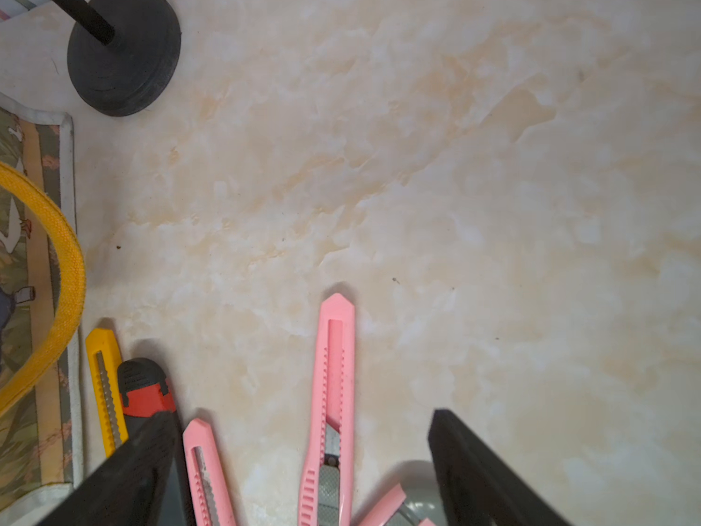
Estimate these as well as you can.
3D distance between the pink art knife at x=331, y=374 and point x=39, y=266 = 10 inches.
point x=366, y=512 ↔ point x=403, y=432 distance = 2 inches.
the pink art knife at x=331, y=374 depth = 8 inches.
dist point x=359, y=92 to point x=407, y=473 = 10 inches.
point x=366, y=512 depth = 8 inches.
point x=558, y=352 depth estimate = 8 inches.
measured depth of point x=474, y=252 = 9 inches.
